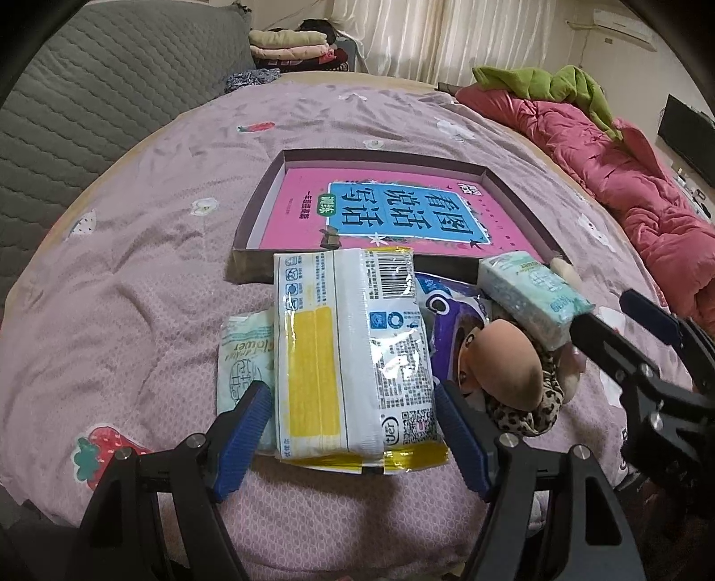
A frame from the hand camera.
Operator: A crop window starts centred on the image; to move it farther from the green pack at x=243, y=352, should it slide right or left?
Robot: right
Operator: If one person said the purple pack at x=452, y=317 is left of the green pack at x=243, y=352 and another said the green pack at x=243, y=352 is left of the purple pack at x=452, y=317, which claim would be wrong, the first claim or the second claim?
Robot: the first claim
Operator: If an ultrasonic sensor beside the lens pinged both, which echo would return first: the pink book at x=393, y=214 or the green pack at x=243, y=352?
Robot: the green pack
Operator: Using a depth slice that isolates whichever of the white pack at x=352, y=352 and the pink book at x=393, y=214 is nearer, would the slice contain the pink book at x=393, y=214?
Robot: no
